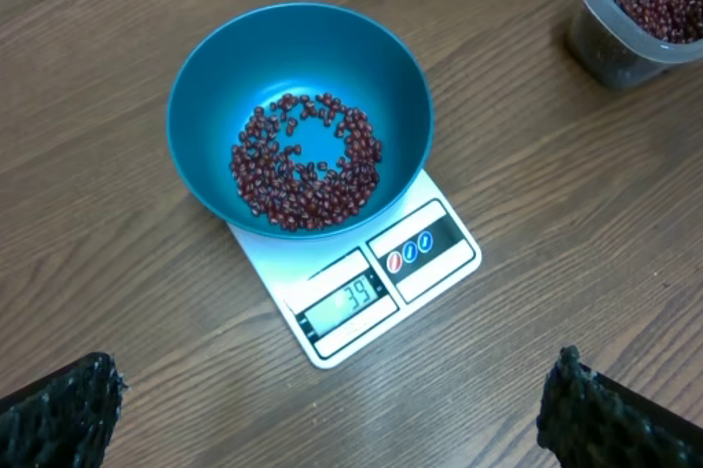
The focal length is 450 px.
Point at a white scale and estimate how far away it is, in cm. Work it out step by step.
Position in the image: (350, 281)
Endpoints: (275, 300), (441, 193)
Size in the image = √((441 - 275)² + (300 - 193)²) = 197 px
True size ≈ 15.1 cm
Depth = focal length × true size / size in the image = 450 × 15.1 / 197 = 34.5 cm
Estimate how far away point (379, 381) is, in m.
0.33
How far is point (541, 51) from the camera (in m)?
0.42
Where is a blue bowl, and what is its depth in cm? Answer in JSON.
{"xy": [300, 48], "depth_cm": 33.1}
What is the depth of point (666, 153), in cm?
38.7
